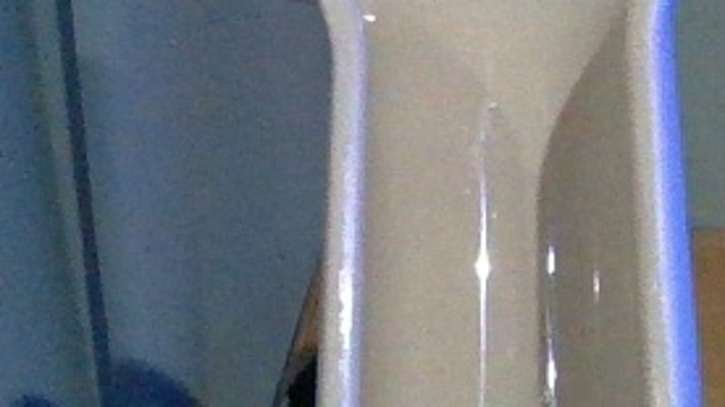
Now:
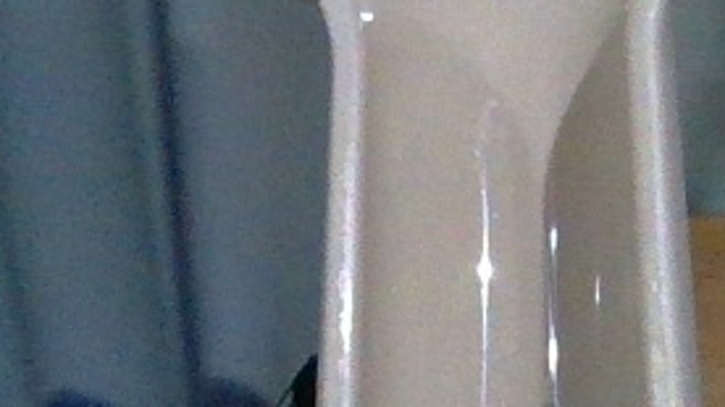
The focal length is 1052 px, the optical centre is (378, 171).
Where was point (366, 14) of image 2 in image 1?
moved
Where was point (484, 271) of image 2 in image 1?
moved
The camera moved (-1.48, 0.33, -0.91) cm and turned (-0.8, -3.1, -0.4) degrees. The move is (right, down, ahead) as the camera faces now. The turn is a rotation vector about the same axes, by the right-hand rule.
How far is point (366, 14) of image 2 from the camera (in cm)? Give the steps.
In image 1: it moved, so can't triangulate
Depth by eye ≈ 9.2 cm
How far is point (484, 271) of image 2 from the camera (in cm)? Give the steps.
In image 1: it moved, so can't triangulate
Depth by eye ≈ 9.5 cm
